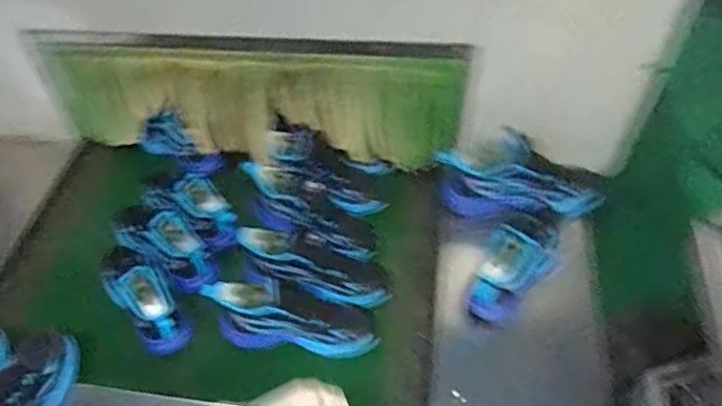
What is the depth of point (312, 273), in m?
0.923
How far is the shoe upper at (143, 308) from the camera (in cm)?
92.6
